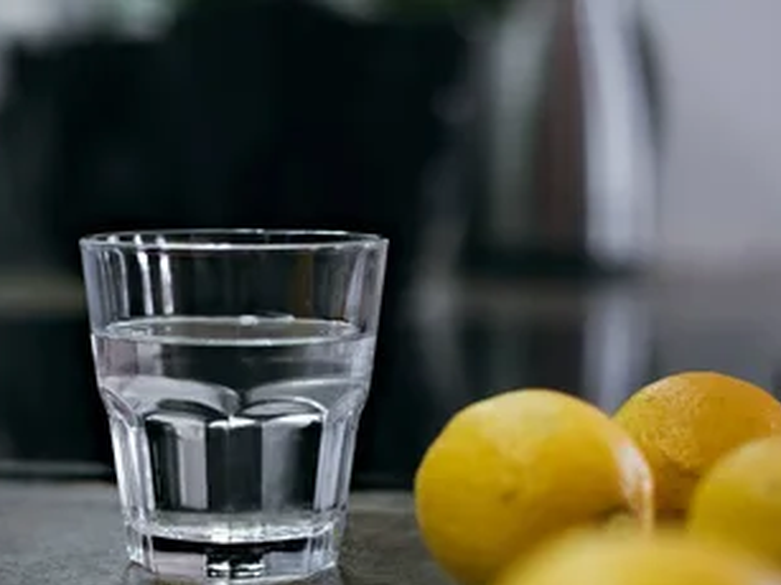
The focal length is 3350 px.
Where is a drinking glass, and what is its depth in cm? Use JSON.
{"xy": [235, 392], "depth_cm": 87.3}
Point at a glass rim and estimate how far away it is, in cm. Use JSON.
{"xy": [232, 240], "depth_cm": 95.7}
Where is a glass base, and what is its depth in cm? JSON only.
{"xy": [237, 555], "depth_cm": 88.2}
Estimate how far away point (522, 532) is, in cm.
82.0
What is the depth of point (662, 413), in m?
0.88
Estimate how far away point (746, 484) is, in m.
0.79
